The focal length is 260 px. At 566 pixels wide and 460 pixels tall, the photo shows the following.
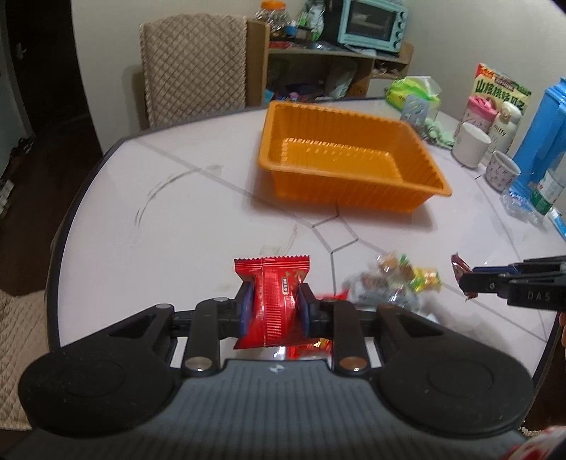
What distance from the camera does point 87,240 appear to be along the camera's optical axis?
0.29 meters

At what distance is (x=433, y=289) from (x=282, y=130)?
361 mm

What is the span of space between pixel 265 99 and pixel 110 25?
32.45 inches

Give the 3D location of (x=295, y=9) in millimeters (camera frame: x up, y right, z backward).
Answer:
(1110, 98, -1035)

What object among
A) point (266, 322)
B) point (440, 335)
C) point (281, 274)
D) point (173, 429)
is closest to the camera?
point (173, 429)

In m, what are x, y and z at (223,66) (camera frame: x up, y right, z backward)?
(0.655, -0.223, -0.945)

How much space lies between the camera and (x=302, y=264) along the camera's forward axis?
0.16 m

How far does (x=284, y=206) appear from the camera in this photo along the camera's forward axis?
362 mm

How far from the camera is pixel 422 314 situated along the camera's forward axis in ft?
0.86

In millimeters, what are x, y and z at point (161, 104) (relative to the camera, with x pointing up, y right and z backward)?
(487, -474, -932)

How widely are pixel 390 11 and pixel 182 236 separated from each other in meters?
1.46

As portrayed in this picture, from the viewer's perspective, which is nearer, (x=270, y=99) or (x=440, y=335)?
(x=440, y=335)

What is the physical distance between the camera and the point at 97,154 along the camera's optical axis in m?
1.61

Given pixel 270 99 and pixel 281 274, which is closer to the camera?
pixel 281 274

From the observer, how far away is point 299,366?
6.0 cm

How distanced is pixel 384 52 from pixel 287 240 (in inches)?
54.66

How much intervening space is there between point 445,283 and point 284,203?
0.25m

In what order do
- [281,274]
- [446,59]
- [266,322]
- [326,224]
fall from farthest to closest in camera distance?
[446,59] → [326,224] → [281,274] → [266,322]

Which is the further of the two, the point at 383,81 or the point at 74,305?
the point at 383,81

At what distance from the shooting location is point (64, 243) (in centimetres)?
28.3

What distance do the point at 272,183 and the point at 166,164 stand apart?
182 millimetres

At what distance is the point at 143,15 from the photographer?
30.43 inches

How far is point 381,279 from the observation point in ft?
0.87
